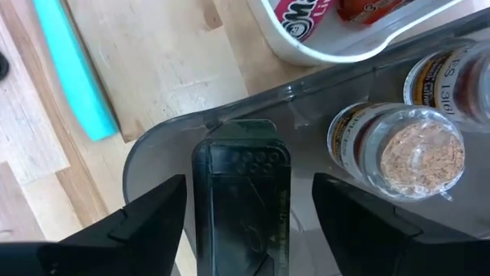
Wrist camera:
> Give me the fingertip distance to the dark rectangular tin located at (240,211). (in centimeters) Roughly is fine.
3 cm
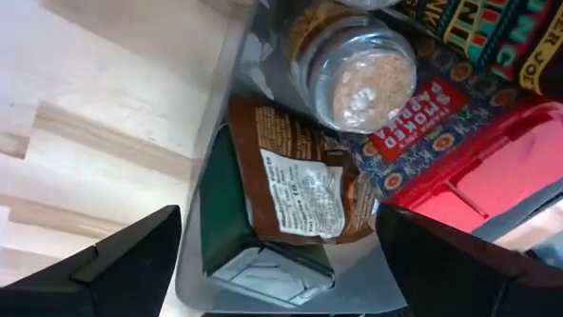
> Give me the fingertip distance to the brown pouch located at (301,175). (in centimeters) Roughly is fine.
5 cm
